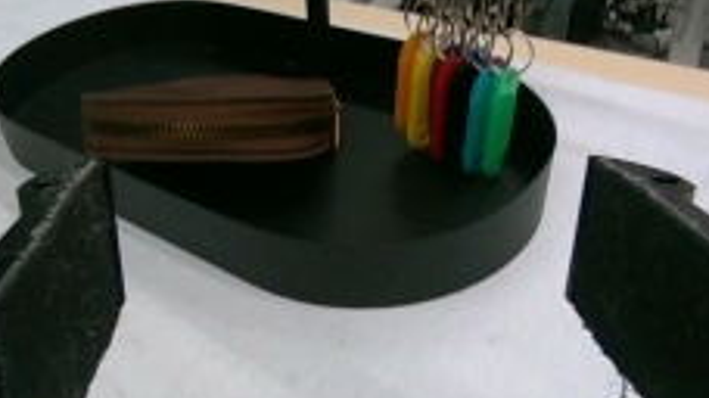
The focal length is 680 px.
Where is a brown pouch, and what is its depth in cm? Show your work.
Location: (244, 116)
Edge pixels: (82, 118), (337, 118)
Size in the image = 337 - 82 = 255 px
Real size ≈ 10.8 cm
Distance = focal length × real size / size in the image = 680 × 10.8 / 255 = 28.8 cm
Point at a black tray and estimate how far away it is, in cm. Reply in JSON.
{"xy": [362, 228], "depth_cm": 27.5}
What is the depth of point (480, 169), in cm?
28.9
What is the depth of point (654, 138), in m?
0.309
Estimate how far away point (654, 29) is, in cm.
178.6
